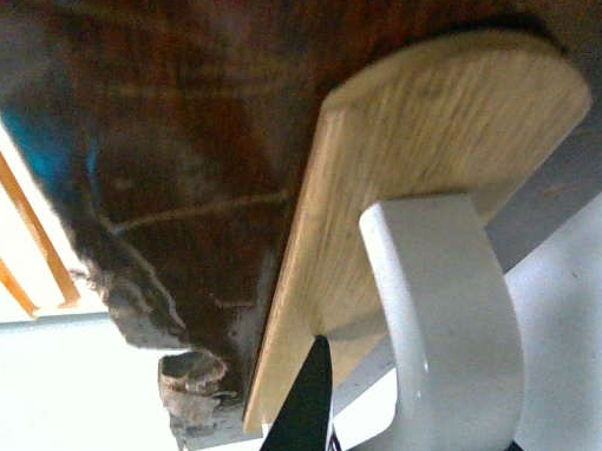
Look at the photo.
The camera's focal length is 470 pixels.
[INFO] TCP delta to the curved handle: right: 1 centimetre, up: 3 centimetres and back: 3 centimetres
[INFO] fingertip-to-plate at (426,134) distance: 6 centimetres
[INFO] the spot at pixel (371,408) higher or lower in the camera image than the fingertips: lower
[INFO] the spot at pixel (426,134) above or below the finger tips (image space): above
